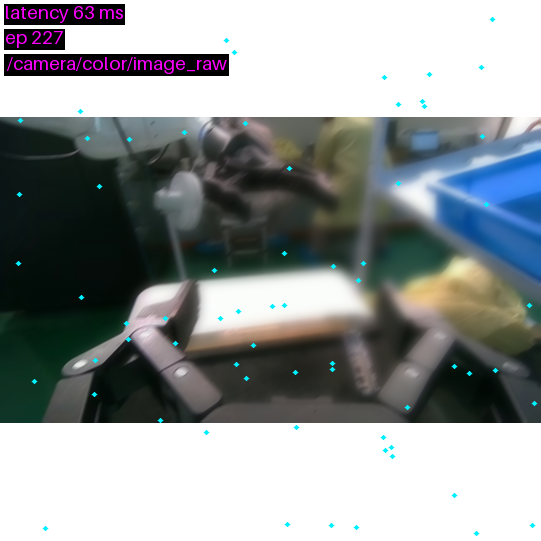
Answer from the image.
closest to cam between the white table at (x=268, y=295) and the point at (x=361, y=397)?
the point at (x=361, y=397)
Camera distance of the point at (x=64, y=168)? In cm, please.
around 142.6cm
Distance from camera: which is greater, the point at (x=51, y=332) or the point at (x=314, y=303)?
the point at (x=51, y=332)
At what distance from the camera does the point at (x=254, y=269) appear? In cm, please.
around 235.0cm
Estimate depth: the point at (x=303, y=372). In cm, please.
around 50.4cm
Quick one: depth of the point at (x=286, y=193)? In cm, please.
around 240.2cm
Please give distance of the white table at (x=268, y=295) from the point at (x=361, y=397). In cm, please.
around 35.4cm
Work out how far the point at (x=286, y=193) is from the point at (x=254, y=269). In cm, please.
around 71.4cm
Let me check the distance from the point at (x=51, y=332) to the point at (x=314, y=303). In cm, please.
around 194.6cm
